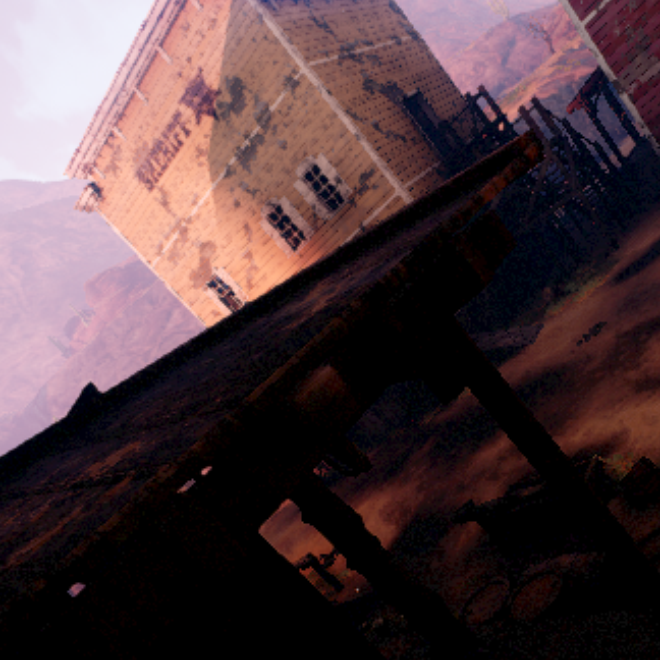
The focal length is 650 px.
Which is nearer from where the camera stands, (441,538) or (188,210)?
(441,538)

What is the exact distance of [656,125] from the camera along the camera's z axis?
17.2 metres

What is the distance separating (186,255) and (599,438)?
18753mm

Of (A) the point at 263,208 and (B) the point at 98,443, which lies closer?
(B) the point at 98,443

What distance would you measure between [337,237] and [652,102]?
31.7ft

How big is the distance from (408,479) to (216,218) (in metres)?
12.9

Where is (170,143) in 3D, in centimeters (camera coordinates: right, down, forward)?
(-476, -557, 2297)

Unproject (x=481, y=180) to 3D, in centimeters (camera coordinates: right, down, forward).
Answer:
(67, -63, 290)

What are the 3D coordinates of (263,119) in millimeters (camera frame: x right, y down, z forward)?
(-1704, -5875, 20837)

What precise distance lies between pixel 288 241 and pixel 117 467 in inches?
815

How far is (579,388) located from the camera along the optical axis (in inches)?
429

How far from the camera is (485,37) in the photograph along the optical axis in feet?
240

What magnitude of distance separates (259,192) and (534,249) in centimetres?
972

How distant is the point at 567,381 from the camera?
1163 cm

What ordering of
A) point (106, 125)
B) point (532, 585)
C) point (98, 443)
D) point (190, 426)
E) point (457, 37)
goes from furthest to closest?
1. point (457, 37)
2. point (106, 125)
3. point (532, 585)
4. point (98, 443)
5. point (190, 426)

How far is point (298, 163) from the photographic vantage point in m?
20.9

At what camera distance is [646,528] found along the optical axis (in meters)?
4.75

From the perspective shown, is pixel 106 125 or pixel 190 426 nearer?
pixel 190 426

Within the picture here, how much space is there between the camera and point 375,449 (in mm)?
18441

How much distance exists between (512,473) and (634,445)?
248 centimetres

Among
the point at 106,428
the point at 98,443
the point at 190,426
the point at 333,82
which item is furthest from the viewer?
the point at 333,82

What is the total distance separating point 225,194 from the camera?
22.8 meters

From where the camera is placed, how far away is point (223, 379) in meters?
2.17
